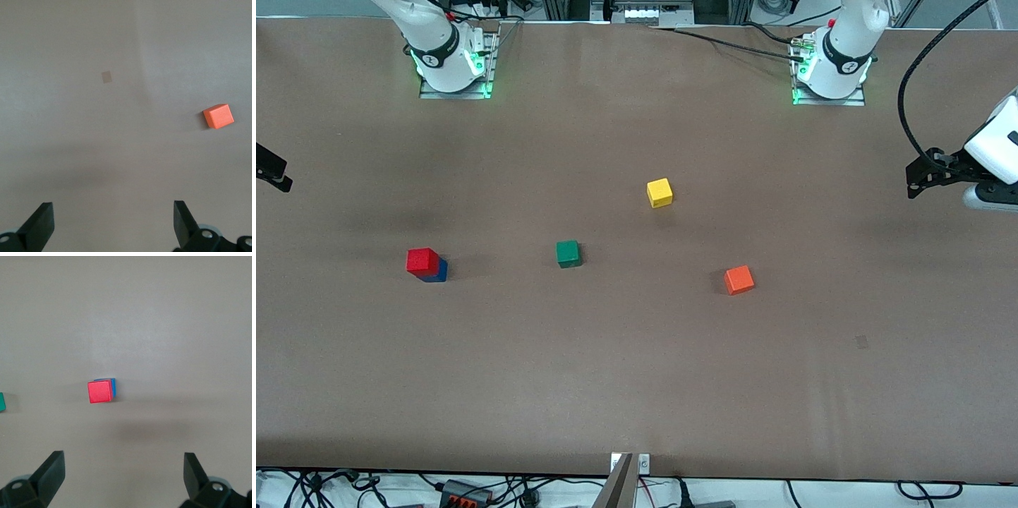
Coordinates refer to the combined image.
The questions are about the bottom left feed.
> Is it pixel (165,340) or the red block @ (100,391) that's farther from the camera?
Farther: pixel (165,340)
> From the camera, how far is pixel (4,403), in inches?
Somewhere near 23.4 inches.
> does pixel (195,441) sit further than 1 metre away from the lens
no
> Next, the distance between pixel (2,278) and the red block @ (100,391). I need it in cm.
Roughly 41.4 centimetres.
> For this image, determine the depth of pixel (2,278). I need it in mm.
Looks like 564 millimetres.
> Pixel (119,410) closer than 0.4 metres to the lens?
no
